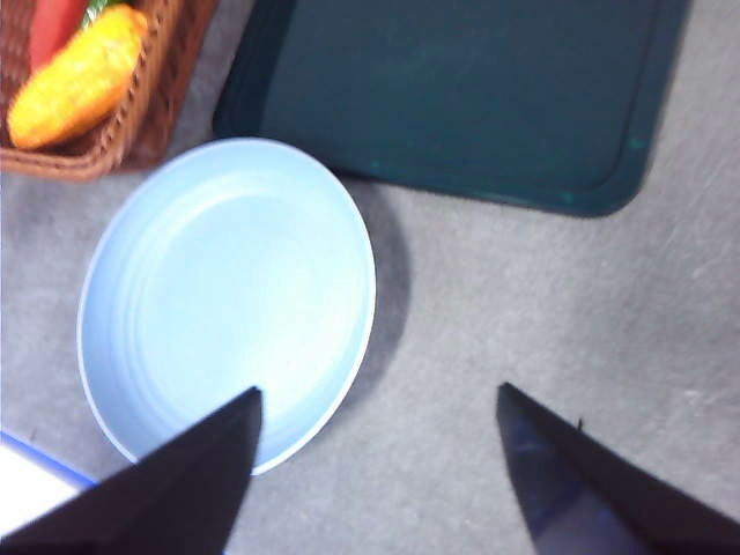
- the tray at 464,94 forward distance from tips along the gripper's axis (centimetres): 21
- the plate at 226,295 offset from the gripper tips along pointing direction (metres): 0.19
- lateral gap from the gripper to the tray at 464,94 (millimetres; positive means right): +48
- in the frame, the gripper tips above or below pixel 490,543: above
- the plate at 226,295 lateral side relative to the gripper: left
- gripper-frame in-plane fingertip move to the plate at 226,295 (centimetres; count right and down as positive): [-10, +6]
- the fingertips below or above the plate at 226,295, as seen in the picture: below
